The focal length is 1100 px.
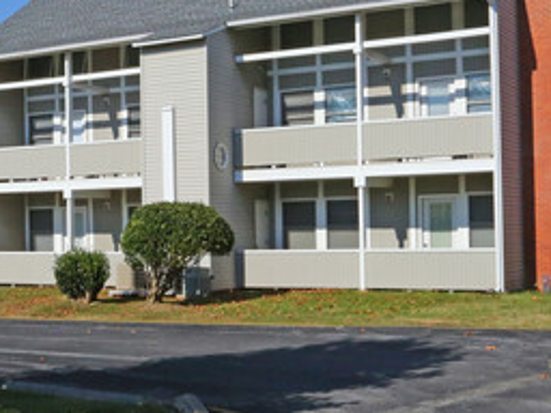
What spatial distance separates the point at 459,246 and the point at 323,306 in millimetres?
4904

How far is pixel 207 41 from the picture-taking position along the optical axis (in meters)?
27.2

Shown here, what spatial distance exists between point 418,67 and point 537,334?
434 inches

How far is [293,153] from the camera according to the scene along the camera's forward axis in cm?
2731

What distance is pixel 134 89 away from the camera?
3092cm

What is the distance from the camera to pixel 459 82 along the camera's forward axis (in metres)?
26.9

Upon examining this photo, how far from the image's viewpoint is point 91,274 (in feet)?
84.1

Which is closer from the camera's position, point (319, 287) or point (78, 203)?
point (319, 287)

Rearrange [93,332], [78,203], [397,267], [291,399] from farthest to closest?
1. [78,203]
2. [397,267]
3. [93,332]
4. [291,399]

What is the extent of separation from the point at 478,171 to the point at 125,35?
9.89 meters

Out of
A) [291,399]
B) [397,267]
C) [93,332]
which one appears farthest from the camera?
[397,267]

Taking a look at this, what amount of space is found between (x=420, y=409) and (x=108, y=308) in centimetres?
1475

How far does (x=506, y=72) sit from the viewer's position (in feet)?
83.6

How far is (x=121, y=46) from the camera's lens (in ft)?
100

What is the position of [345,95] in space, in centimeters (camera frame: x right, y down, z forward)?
(176, -283, 2844)

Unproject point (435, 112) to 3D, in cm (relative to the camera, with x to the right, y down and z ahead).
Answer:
(385, -229, 2739)

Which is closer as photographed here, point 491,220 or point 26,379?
point 26,379

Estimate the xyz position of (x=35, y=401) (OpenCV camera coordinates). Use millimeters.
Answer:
(-2310, 1881, 10571)

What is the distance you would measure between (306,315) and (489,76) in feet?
26.3

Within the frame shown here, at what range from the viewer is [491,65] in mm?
25150

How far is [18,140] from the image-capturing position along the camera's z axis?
32946 millimetres

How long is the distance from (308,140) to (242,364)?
1349 centimetres

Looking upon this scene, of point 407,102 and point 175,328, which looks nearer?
point 175,328
